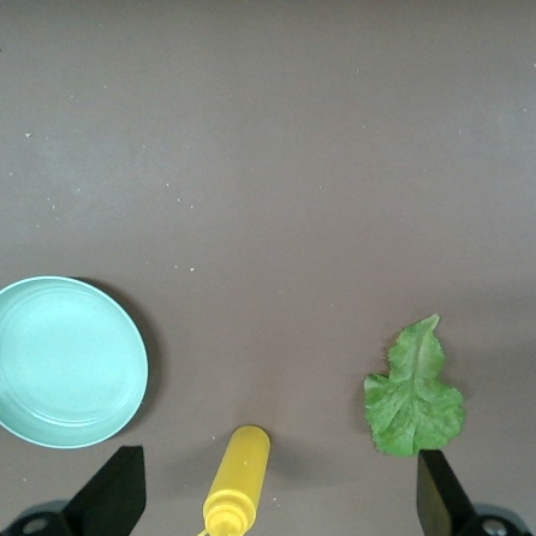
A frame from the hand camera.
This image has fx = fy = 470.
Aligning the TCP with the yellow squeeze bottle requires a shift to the left.
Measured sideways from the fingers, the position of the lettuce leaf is 5.0 in right.
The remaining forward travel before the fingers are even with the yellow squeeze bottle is 9.1 in.
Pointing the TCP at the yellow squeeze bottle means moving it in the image down.
